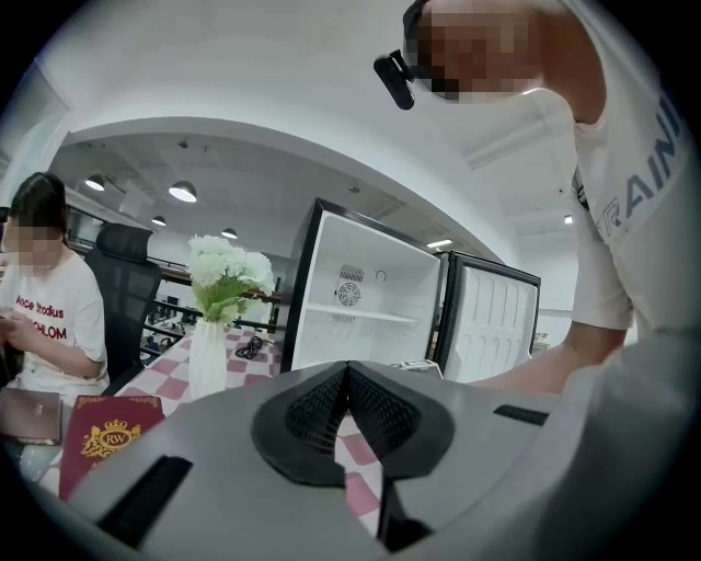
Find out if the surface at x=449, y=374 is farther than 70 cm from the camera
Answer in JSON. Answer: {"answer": false}
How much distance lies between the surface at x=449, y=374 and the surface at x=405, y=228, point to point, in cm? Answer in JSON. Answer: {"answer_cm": 412.8}
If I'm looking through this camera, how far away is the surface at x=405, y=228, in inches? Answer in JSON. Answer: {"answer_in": 156.8}
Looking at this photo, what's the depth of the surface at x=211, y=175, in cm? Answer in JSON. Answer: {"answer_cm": 247.0}
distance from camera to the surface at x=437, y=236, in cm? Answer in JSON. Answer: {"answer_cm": 401.5}
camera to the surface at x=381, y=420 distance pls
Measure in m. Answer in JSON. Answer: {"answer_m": 0.071}
